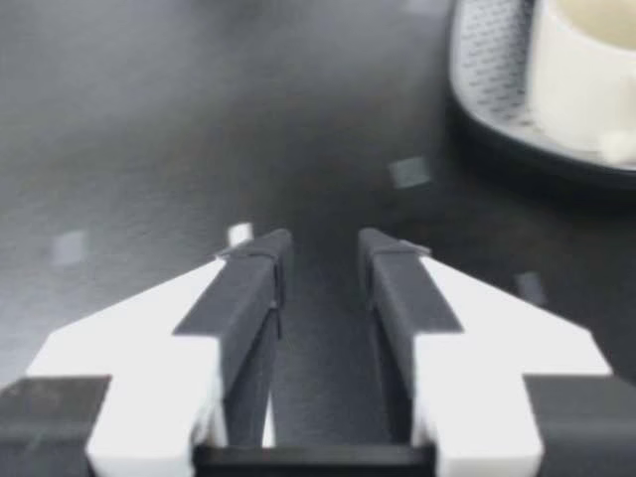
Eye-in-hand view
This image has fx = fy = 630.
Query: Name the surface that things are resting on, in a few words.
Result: A dark tabletop with pale marks
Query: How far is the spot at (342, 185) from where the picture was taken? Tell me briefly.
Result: Depth: 38.8 cm.
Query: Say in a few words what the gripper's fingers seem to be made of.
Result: Black and white plastic, apparently
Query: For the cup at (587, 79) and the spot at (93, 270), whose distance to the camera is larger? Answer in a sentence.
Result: My answer is the spot at (93, 270).
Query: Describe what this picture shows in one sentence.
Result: A black and white two-fingered gripper is open over a dark surface with small pale square marks, and a cream-colored cup sits on a dark-rimmed tray at the upper right.
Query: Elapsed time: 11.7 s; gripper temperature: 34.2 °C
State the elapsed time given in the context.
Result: The elapsed time is 11.7 s.
